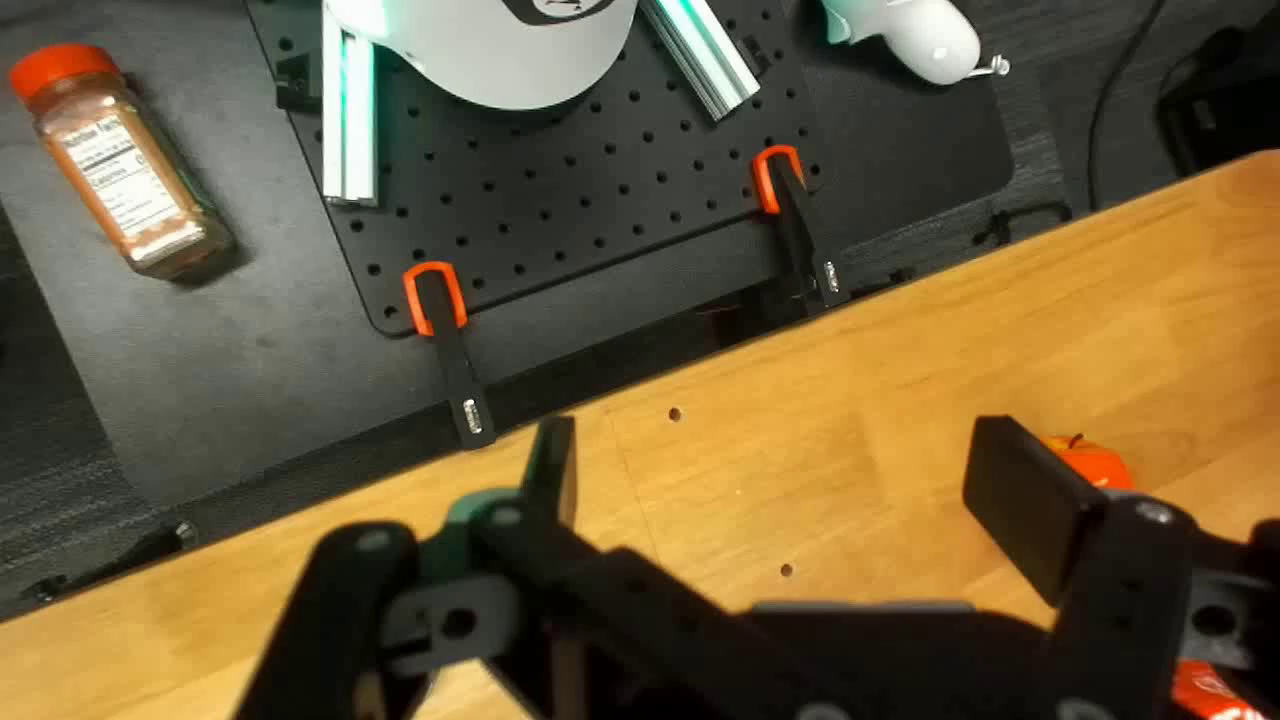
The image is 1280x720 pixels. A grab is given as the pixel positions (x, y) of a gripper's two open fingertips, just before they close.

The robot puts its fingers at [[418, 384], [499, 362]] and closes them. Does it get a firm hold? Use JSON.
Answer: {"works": true}

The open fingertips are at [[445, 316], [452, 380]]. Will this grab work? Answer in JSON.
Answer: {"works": false, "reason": "too_narrow"}

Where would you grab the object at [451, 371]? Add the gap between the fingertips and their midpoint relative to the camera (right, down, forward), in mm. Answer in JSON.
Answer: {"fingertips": [[421, 363], [483, 347]], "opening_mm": 36, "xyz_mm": [-111, -5, 434]}

